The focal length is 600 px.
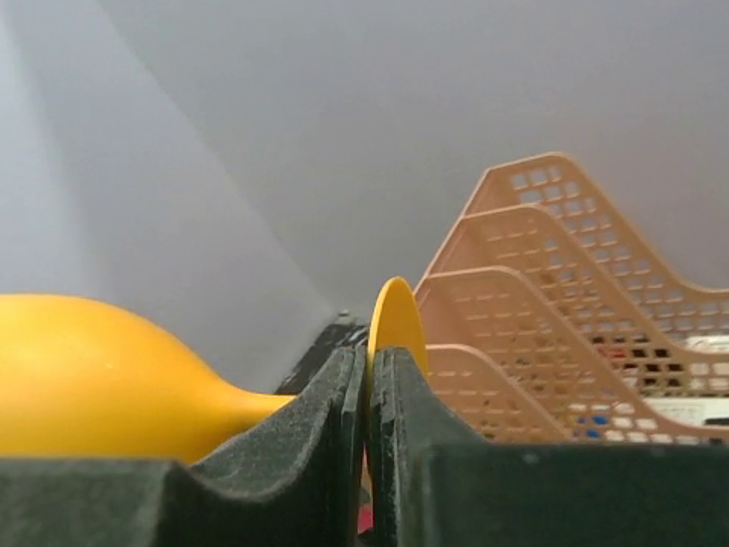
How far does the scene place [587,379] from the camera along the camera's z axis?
476mm

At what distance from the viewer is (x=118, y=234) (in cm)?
88.3

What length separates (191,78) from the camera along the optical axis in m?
0.890

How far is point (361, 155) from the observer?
0.791m

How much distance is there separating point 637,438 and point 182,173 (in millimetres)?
747

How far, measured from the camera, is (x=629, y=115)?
0.544 metres

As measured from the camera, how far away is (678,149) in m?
0.536

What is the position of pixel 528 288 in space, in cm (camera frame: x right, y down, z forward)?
(12.1, 1.1, 43.3)

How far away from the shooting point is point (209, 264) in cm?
97.2

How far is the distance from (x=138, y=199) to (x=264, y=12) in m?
0.343

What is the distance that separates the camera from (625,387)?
455mm

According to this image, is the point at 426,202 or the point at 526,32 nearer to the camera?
the point at 526,32

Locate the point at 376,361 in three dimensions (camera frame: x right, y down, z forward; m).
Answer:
(0.003, 0.020, 0.133)

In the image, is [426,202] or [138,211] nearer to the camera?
[426,202]

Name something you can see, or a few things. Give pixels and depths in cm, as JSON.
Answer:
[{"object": "bowl", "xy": [52, 376], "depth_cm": 16.6}]

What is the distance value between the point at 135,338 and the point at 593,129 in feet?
1.683

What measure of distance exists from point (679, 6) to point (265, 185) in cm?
65.5

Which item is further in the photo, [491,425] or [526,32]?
[526,32]
